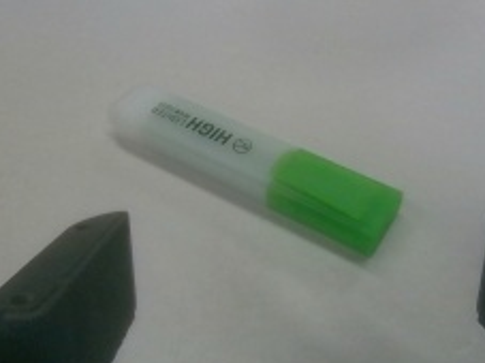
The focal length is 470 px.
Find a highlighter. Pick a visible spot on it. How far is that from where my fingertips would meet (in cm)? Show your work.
Where the fingertips would meet: pixel (300, 231), depth ≈ 11.2 cm
Highlighter: pixel (255, 169), depth ≈ 16.7 cm
Forward = object depth - fingertip depth = 16.7 - 11.2 = 5.5 cm
Right of the fingertips ≈ -1.2 cm
Down from the fingertips ≈ -1.9 cm
Straight-line distance = √(forward² + right² + down²) = √(5.5² + (-1.2)² + (-1.9)²) = 5.9 cm
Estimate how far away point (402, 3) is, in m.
0.238
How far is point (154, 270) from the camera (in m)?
0.160
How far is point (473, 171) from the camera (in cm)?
17.2
